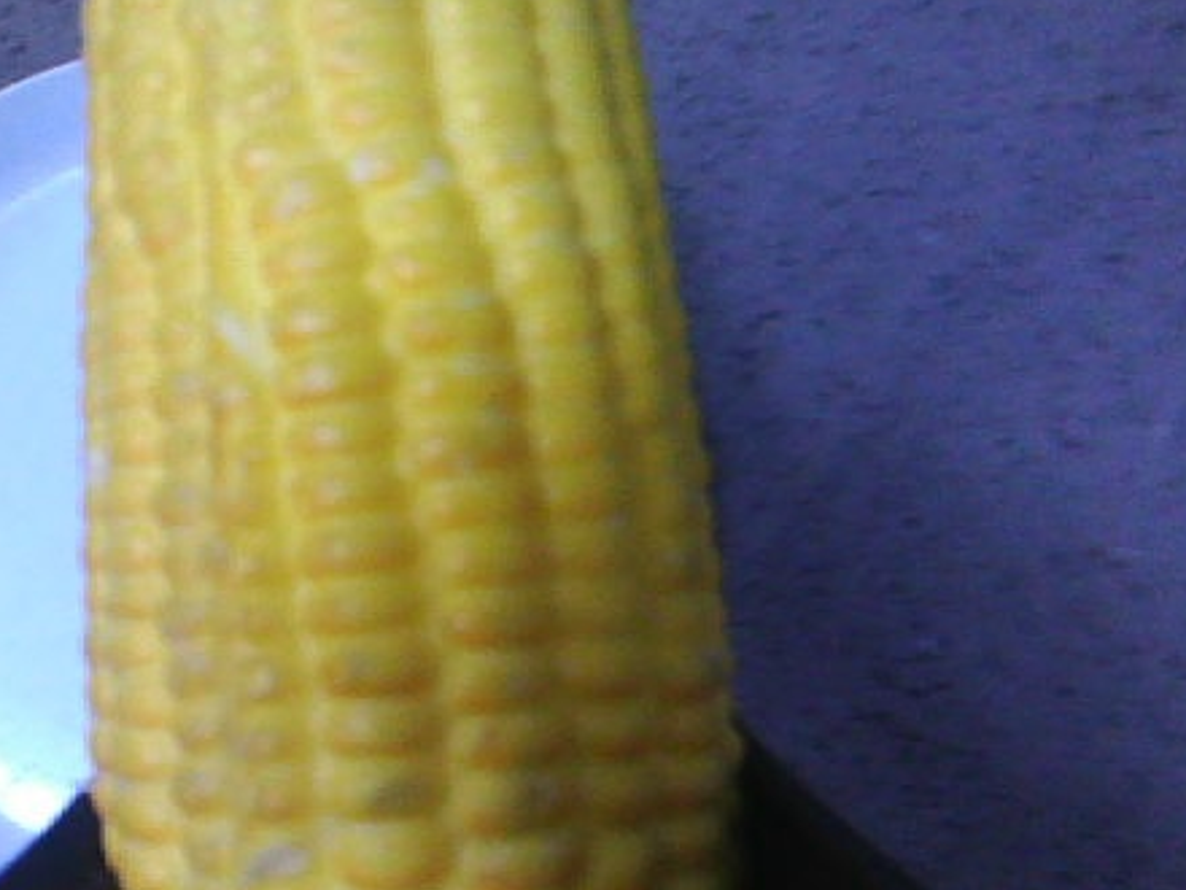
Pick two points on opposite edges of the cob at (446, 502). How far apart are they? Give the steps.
Physical size ≈ 4.3 cm
Edges: (89, 507), (706, 499)
Size in pixels = √((706 - 89)² + (507 - 499)²) = 617 px
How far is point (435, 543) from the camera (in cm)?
7.8
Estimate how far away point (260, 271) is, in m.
0.083
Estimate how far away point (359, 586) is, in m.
0.078
